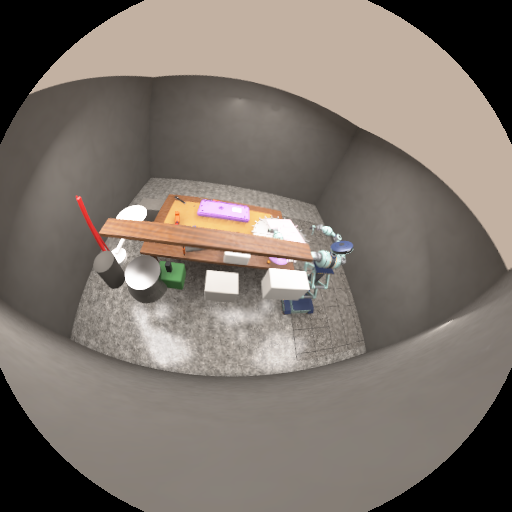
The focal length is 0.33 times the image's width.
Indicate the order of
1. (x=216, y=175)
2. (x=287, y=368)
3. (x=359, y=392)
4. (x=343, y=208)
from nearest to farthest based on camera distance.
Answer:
(x=359, y=392) < (x=287, y=368) < (x=343, y=208) < (x=216, y=175)

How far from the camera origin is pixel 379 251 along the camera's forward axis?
2.522 metres

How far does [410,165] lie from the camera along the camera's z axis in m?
1.711

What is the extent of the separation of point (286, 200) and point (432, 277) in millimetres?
4018

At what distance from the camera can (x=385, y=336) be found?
2.042 metres

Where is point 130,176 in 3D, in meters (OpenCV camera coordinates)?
(-2.742, -1.737, 2.665)

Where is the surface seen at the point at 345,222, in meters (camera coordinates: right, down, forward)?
(2.114, -0.791, 3.535)

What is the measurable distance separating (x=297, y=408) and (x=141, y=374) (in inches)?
42.43

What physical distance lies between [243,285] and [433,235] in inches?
121.90

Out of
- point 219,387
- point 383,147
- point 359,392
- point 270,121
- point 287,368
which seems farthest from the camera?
point 270,121

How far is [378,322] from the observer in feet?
7.466

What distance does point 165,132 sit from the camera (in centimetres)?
282.6

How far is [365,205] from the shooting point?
291.0cm

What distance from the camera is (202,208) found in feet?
7.222

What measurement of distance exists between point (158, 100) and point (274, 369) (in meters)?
5.565

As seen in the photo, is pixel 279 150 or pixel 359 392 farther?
pixel 279 150

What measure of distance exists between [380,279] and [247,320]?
7.925ft

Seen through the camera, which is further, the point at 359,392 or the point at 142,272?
the point at 142,272

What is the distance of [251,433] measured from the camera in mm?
186

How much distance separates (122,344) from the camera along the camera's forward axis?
150.7 cm

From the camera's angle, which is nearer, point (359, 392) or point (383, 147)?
point (359, 392)

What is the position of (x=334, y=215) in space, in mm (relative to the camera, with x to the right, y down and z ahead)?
(2040, -1053, 3962)

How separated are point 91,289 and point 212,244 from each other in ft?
8.017
